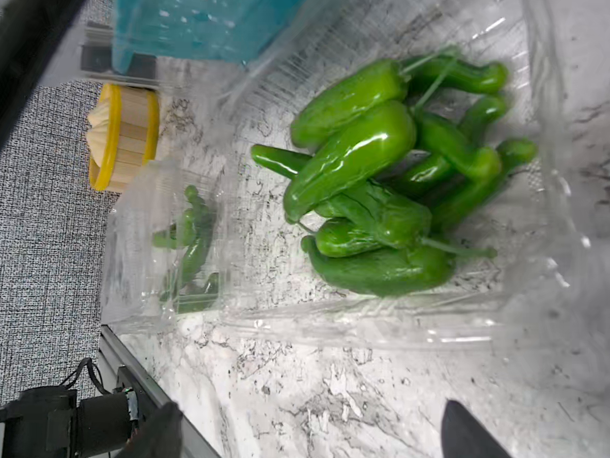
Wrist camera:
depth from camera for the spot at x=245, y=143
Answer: 323 millimeters
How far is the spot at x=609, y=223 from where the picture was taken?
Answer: 112 millimeters
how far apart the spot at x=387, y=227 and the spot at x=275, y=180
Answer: 164 millimeters
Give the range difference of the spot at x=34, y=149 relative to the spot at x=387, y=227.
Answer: 533 millimeters
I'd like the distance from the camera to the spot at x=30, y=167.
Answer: 657 millimeters
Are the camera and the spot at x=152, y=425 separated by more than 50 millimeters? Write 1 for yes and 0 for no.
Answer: 1
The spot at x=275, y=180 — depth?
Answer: 277 millimeters
